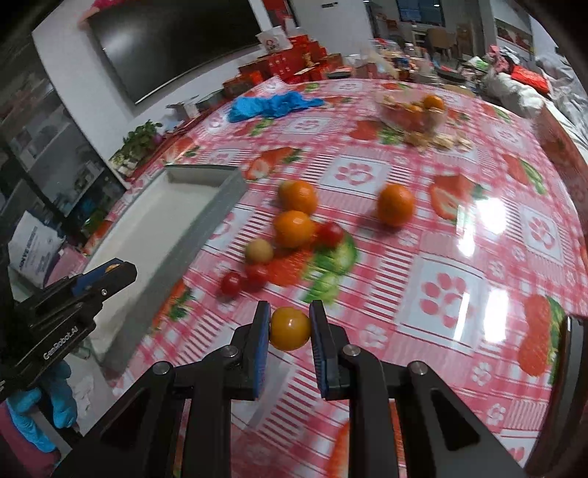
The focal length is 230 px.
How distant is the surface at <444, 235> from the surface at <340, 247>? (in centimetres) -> 10.2 centimetres
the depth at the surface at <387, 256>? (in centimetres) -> 18.1 centimetres
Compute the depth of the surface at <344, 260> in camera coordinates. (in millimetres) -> 191 millimetres
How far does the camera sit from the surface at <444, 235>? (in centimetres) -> 17.2 centimetres
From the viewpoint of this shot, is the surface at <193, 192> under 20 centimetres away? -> Nope
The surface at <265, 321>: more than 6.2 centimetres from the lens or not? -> Yep
